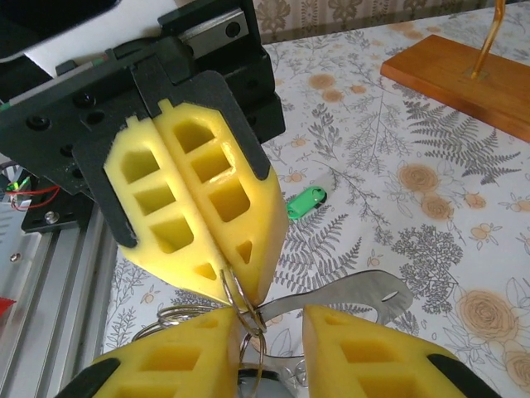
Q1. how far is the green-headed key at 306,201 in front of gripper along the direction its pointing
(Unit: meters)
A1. Around 0.228 m forward.

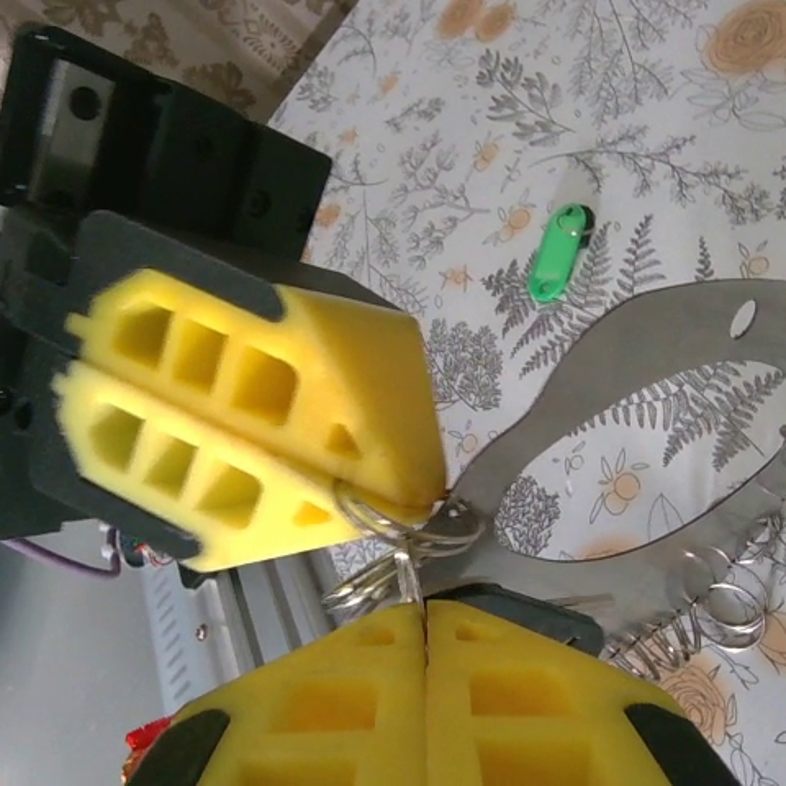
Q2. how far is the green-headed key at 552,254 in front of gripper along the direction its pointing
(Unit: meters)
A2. Around 0.235 m forward.

